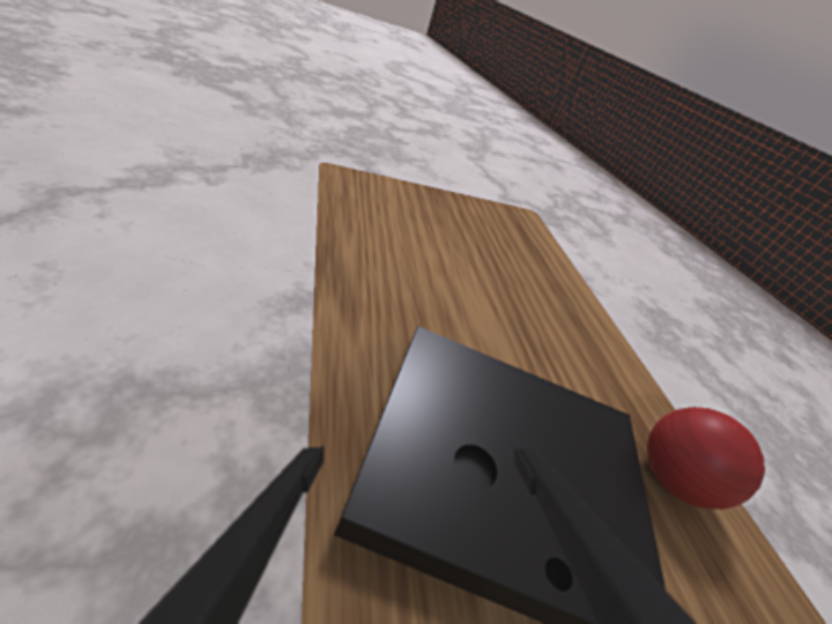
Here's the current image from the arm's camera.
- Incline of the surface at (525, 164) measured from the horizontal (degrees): 0
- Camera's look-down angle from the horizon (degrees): 39
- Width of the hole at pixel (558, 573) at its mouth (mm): 13
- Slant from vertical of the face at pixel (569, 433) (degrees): 90
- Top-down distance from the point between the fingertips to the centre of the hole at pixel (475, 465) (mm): 56
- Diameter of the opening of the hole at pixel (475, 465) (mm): 23
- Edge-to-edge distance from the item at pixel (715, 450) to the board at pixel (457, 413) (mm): 8
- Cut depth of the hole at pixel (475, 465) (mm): 6
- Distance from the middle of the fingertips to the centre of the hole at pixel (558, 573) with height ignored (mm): 80
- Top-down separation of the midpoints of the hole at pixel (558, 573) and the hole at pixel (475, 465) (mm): 55
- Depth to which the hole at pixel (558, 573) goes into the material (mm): 8
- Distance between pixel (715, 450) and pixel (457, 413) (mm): 137
